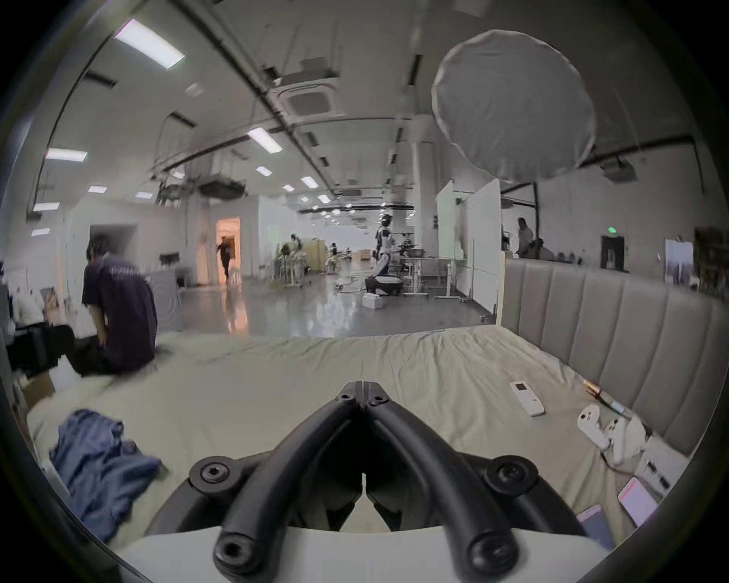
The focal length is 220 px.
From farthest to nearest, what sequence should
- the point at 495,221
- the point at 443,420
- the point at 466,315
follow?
the point at 466,315 → the point at 495,221 → the point at 443,420

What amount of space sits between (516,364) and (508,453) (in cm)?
40.3

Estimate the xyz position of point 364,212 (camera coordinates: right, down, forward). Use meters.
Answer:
(-0.014, -2.571, 6.707)

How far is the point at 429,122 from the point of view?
324.8cm

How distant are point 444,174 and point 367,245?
323.7 centimetres

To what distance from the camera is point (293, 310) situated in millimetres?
3402

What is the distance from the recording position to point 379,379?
0.627m

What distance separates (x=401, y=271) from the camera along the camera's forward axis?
5150 mm

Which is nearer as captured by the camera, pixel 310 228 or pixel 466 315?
pixel 466 315

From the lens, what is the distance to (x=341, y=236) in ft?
22.048

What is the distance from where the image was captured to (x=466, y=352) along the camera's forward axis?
2.465ft

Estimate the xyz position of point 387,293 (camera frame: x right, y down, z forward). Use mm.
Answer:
(418, 31, 4023)

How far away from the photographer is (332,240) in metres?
6.713

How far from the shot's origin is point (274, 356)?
78.4 cm

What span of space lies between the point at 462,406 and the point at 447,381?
4.76 inches

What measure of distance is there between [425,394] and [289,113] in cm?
408.8

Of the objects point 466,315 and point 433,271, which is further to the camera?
point 433,271

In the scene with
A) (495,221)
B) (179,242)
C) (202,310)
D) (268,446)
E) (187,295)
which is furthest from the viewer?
(179,242)

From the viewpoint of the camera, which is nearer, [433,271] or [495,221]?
[495,221]

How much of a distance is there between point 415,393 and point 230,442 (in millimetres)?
489

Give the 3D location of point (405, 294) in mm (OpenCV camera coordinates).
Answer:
(757, 45, 3981)

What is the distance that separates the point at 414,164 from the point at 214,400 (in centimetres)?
664.9

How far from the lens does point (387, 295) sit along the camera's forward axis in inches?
160.16
